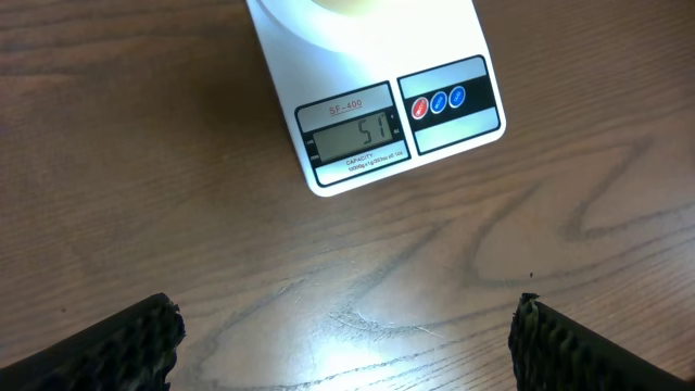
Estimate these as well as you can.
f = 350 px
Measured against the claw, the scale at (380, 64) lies right.
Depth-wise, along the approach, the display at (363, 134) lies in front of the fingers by 16.2 cm.
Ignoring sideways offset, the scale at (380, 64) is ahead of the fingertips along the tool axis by 18.1 cm.
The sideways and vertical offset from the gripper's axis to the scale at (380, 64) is 2.1 cm to the right and 4.7 cm up.
